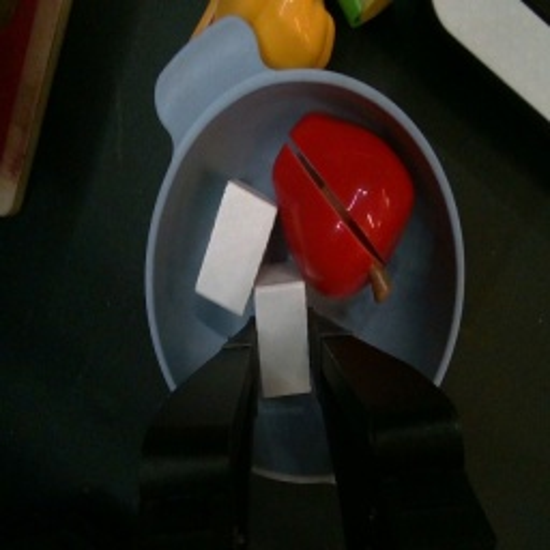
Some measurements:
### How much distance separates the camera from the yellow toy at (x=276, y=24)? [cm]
about 13.1 centimetres

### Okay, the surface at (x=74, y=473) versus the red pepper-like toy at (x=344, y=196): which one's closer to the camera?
the red pepper-like toy at (x=344, y=196)

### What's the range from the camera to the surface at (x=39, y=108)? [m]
about 0.170 metres

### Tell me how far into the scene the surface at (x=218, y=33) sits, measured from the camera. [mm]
about 122 millimetres

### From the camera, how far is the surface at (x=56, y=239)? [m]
about 0.192 metres

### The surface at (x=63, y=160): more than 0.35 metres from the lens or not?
no

